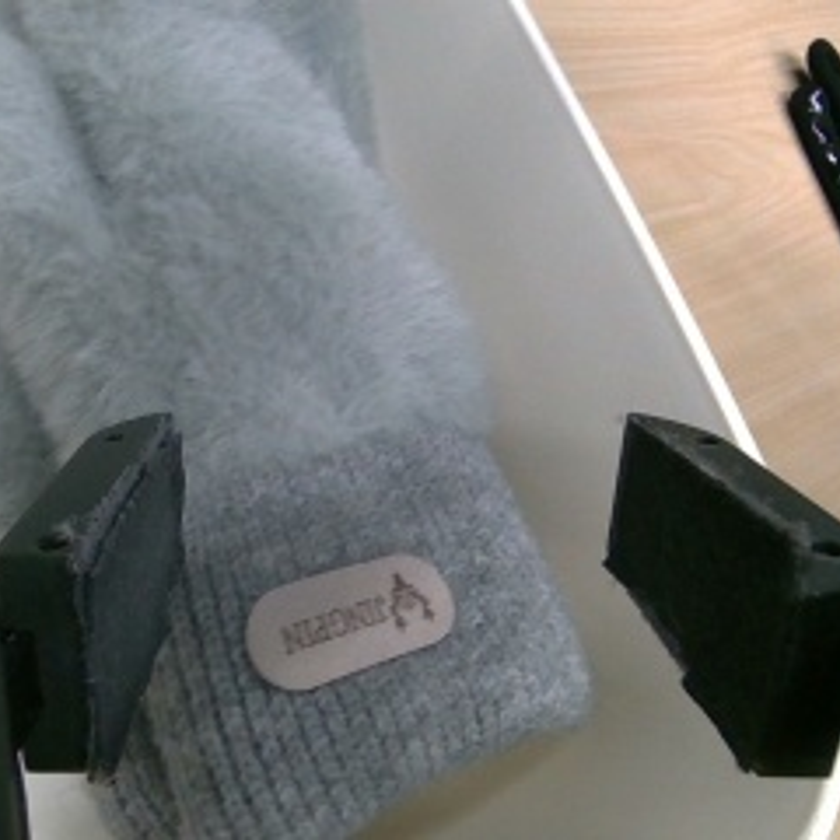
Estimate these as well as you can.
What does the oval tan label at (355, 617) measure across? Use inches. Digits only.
0.6
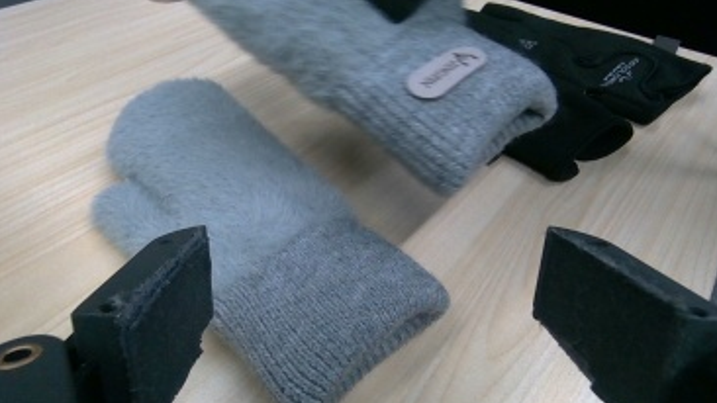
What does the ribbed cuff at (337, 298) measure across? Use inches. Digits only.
3.0
